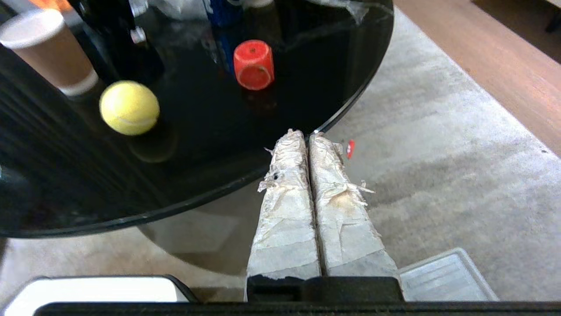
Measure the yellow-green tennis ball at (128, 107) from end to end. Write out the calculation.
True span ≈ 6.4 cm
Edges: (117, 131), (140, 84)
Apparent span = √((140 - 117)² + (131 - 84)²) = 52 px
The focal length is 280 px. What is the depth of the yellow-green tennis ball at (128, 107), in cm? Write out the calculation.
Depth = focal length × true span / apparent span = 280 × 6.4 / 52 = 34.5 cm
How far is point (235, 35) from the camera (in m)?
0.483
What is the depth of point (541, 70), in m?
0.964
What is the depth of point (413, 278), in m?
0.638
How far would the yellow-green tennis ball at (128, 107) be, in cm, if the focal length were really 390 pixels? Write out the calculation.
Depth = focal length × true span / apparent span = 390 × 6.4 / 52 = 48.0 cm
